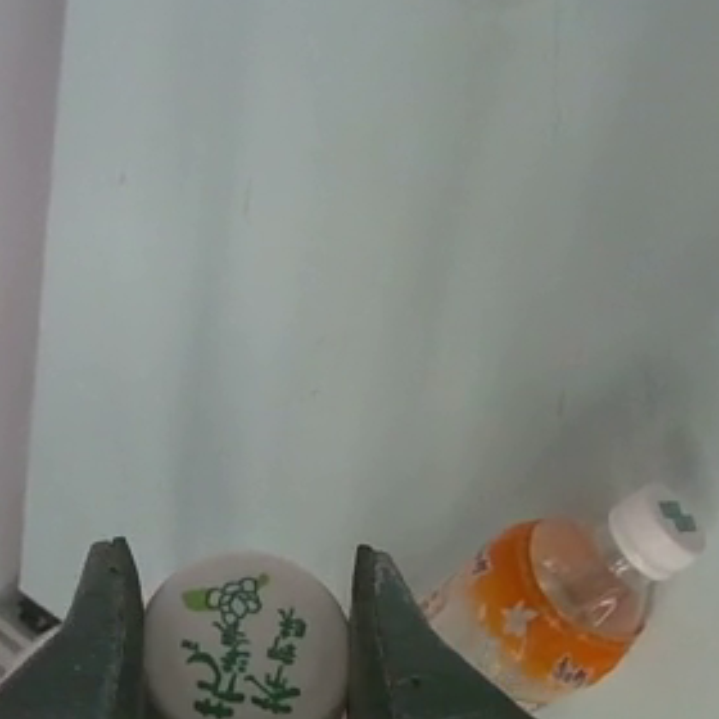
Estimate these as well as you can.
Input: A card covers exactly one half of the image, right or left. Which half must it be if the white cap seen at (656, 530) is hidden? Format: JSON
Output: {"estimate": "right"}
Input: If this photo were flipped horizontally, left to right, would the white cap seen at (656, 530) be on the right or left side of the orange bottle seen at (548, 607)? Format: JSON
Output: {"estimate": "left"}
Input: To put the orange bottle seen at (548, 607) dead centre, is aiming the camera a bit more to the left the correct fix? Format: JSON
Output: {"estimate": "no"}
